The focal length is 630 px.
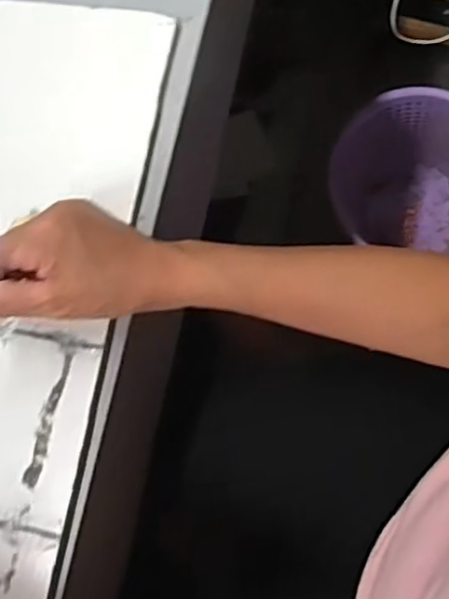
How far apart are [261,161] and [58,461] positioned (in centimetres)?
62.0

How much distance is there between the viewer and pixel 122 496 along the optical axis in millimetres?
579

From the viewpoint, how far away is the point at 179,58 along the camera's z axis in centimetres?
47.1

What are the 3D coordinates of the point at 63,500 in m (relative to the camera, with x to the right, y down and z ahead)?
(-0.095, 0.118, 0.467)

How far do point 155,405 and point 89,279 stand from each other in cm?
20.5

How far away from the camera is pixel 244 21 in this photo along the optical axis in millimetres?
566

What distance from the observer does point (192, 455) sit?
584 mm

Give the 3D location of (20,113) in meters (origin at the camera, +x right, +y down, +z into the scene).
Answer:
(-0.154, -0.147, 0.499)

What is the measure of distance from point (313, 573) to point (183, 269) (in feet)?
0.915

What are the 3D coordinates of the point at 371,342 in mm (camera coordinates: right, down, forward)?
(99, 26, 425)

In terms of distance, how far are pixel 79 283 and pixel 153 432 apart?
216 millimetres

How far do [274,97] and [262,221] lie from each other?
0.725 feet

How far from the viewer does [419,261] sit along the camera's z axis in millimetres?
413

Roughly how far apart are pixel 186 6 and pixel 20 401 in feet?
0.998

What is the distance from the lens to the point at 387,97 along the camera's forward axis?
87.8cm

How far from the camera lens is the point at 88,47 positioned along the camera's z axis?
488mm

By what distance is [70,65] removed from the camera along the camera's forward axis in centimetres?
49.2

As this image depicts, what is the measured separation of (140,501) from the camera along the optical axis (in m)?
0.583
